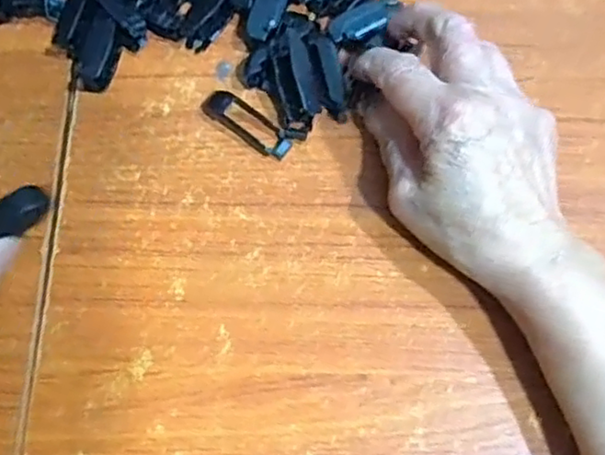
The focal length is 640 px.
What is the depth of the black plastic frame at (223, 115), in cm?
36.8
